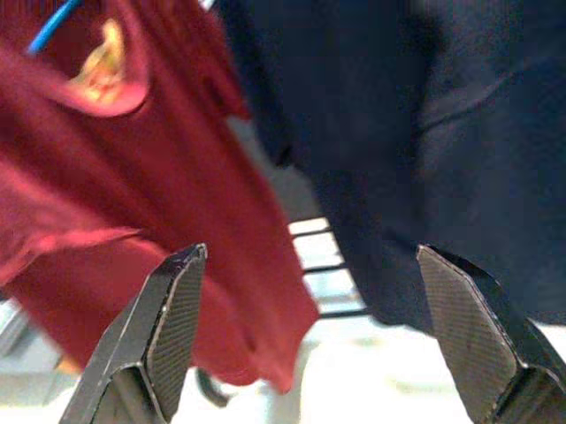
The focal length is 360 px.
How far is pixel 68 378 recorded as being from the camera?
84.0 cm

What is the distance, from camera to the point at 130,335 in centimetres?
7.1

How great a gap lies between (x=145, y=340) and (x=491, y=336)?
0.070 metres

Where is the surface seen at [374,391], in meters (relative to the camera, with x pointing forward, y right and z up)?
(0.613, 0.156, -0.317)

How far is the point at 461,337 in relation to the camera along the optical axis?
86 mm

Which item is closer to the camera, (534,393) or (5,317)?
(534,393)

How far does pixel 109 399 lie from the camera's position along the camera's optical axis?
63 mm

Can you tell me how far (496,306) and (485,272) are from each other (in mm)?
13

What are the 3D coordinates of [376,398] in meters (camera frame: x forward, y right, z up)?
(0.606, 0.158, -0.325)

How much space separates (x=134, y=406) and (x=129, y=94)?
29.4cm

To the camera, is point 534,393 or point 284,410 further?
point 284,410

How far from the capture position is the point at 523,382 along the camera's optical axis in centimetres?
6.6

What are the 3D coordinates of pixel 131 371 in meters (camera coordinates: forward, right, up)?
(0.065, -0.028, -0.030)

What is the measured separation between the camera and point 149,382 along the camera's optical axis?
6.7 cm

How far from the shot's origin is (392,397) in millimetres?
599

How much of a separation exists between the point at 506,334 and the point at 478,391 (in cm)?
1.8

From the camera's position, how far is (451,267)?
9.2 cm

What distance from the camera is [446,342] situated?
9.5 centimetres
